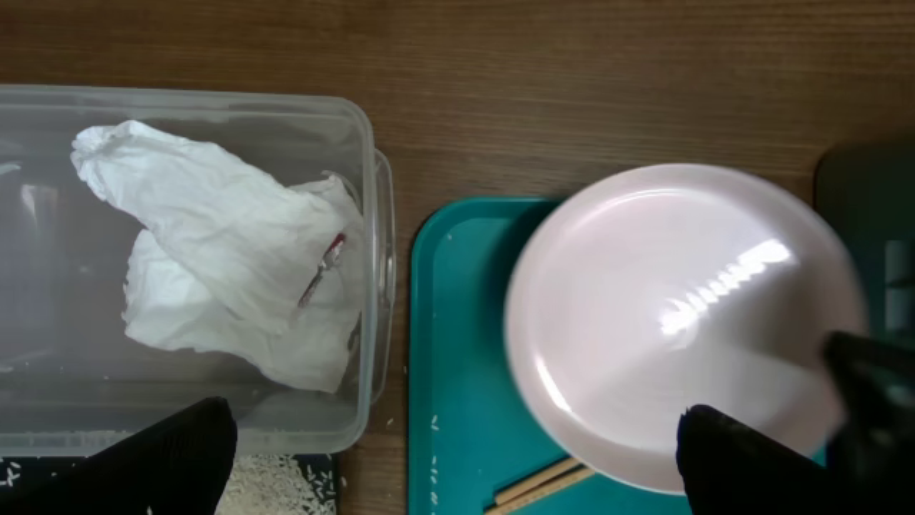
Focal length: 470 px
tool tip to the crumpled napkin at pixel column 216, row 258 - 24.9 centimetres
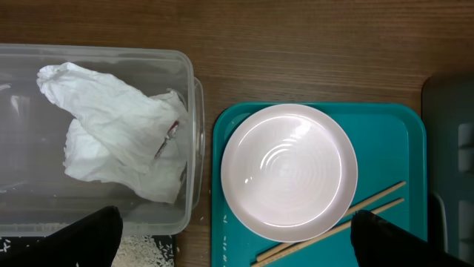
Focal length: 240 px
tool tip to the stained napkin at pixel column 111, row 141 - 24.8 centimetres
